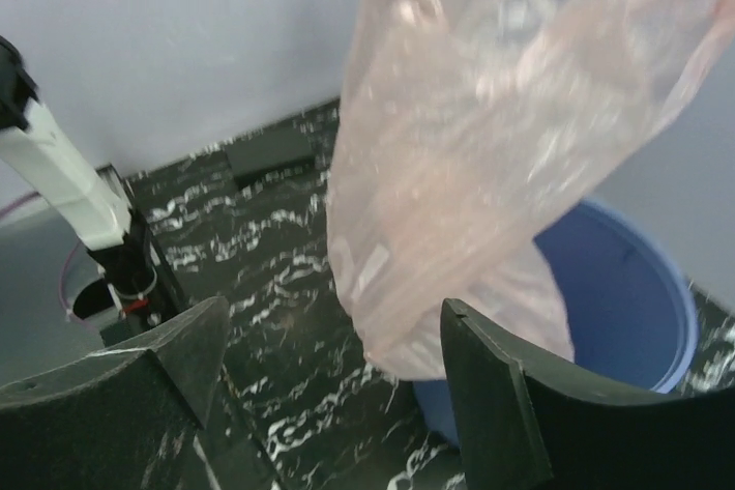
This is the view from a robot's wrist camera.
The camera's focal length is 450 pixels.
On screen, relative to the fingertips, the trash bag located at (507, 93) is higher.
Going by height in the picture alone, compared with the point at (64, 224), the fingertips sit lower.
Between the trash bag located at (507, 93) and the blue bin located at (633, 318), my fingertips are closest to the trash bag.
